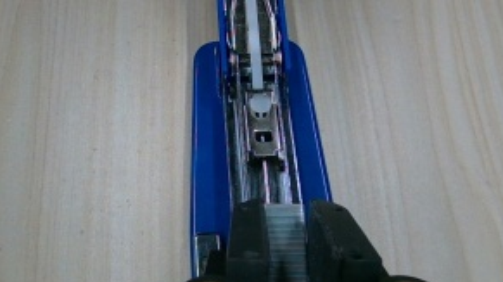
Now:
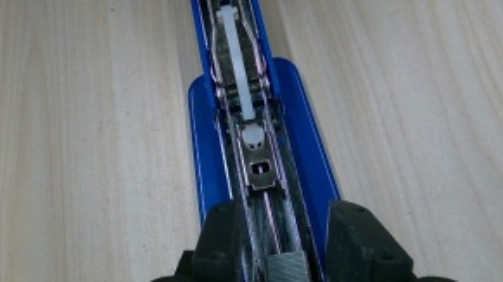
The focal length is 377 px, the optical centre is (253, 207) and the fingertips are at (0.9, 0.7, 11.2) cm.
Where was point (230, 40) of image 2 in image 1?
[248, 11]
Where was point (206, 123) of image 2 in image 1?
[209, 89]
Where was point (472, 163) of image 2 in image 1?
[447, 169]
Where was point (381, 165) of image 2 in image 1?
[367, 158]
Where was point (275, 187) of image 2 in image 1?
[275, 157]
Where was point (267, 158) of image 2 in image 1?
[270, 128]
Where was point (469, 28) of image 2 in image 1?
[460, 49]
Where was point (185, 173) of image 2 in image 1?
[180, 135]
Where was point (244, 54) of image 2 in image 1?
[260, 27]
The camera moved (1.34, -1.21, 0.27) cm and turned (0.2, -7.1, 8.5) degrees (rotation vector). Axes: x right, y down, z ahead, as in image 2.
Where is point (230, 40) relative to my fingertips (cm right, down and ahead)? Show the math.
In image 1: (248, 11)
Lens distortion: small
Corrected for the turn = (248, 11) rotated by (-0.2, 7.1, -8.5) degrees = (266, 12)
Parallax in x = 266 - 230 = 36 px
Pixels from centre = 266 - 253 = 13 px
Depth = (focal length * move right - pixels from centre * move ahead) / parallax = (377 * 1.34 - 13 * 0.27) / 36 = (505.18 - 3.51) / 36 = 501.67 / 36 = 13.9 cm
Right of the camera = (x - centre x) * depth / focal length = (230 - 253) * 13.9 / 377 = -0.8 cm
Down from the camera = (y - centre y) * depth / focal length = (40 - 207) * 13.9 / 377 = -6.2 cm
Offset = (right, down, depth) - fingertips = (-0.8, -6.2, 13.9) - (0.9, 0.7, 11.2) = (-1.7, -6.9, 2.7) cm
Between the fingers? no
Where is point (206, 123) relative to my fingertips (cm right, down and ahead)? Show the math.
In image 1: (209, 89)
Lens distortion: small
Corrected for the turn = (209, 89) rotated by (-0.2, 7.1, -8.5) degrees = (239, 96)
Parallax in x = 239 - 206 = 33 px
Pixels from centre = 239 - 253 = -14 px
Depth = (focal length * move right - pixels from centre * move ahead) / parallax = (377 * 1.34 - (-14) * 0.27) / 33 = (505.18 - (-3.78)) / 33 = 508.96 / 33 = 15.4 cm
Right of the camera = (x - centre x) * depth / focal length = (206 - 253) * 15.4 / 377 = -1.9 cm
Down from the camera = (y - centre y) * depth / focal length = (123 - 207) * 15.4 / 377 = -3.4 cm
Offset = (right, down, depth) - fingertips = (-1.9, -3.4, 15.4) - (0.9, 0.7, 11.2) = (-2.8, -4.1, 4.2) cm
Between the fingers? no
